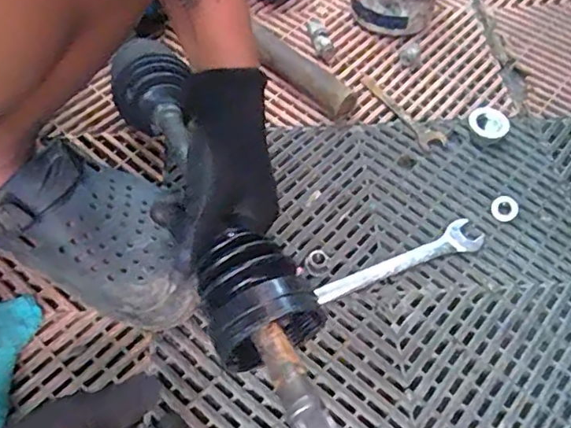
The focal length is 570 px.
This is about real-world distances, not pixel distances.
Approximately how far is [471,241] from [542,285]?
0.072m

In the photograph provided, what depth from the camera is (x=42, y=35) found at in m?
0.236

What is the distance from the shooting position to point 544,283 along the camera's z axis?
1.669 feet

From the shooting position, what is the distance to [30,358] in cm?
46.7

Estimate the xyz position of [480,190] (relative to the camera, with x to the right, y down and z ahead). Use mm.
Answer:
(195, -24, 560)

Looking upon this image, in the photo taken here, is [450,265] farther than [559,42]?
No

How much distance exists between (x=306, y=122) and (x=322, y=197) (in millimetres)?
102

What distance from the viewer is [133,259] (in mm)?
453

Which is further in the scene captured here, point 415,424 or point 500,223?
point 500,223

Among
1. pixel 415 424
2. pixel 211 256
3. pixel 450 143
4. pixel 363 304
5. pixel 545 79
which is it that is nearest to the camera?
pixel 211 256

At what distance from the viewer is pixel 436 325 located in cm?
48.2

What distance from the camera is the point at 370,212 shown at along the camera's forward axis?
54.8 centimetres

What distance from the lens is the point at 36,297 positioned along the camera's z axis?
1.637 feet

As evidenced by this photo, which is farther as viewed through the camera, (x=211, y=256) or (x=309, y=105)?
(x=309, y=105)

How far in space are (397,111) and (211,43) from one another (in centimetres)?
28.9

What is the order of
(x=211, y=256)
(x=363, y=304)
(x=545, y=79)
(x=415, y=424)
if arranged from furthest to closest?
1. (x=545, y=79)
2. (x=363, y=304)
3. (x=415, y=424)
4. (x=211, y=256)

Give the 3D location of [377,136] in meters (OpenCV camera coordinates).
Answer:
(0.098, -0.083, 0.602)

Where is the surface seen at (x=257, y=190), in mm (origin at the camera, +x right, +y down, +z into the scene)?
(-19, -17, 410)

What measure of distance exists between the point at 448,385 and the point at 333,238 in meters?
0.161

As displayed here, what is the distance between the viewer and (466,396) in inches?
17.85

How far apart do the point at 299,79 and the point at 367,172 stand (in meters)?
0.135

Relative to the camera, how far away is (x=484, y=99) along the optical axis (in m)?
0.643

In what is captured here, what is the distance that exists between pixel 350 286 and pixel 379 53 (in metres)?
0.320
